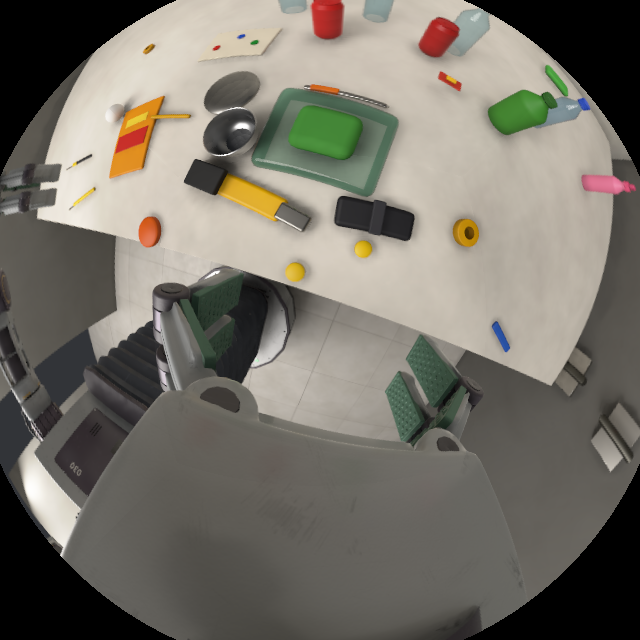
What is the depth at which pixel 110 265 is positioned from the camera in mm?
1104

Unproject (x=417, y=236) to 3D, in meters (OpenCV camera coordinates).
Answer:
(0.180, -0.154, 0.341)

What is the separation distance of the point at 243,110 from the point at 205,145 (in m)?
0.088

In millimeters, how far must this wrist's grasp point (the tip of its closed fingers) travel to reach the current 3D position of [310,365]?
1344

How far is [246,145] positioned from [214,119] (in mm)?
95

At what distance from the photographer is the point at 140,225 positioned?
32.1cm

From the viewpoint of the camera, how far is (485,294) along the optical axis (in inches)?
14.78

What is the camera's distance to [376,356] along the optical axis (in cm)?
138.8

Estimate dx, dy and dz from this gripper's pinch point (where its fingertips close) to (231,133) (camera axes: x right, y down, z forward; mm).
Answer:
(-167, -361, 132)

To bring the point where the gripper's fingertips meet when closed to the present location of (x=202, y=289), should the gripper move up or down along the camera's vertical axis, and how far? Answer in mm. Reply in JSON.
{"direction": "up", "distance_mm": 25}

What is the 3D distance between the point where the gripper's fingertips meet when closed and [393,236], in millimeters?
283

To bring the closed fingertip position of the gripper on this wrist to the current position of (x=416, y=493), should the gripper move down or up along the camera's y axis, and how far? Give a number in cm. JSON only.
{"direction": "down", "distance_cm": 1.9}

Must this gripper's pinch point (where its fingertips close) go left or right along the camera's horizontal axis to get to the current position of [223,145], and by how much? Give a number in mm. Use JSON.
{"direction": "left", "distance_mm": 181}

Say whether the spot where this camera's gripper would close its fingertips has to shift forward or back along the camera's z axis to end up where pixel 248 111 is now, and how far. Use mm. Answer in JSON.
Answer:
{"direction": "forward", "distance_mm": 82}

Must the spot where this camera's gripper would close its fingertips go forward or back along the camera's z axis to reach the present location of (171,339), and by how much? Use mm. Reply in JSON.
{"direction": "back", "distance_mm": 77}

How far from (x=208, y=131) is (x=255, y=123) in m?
0.093

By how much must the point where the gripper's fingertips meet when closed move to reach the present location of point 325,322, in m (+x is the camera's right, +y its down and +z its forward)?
(0.032, 0.003, 1.170)

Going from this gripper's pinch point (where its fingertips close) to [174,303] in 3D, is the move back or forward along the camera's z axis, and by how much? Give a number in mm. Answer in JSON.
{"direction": "back", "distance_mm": 67}

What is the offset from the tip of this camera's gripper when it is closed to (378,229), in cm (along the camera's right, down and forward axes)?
(9.4, -16.1, 18.7)

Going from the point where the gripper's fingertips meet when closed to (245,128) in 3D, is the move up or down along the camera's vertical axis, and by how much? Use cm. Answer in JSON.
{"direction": "up", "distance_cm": 36.5}
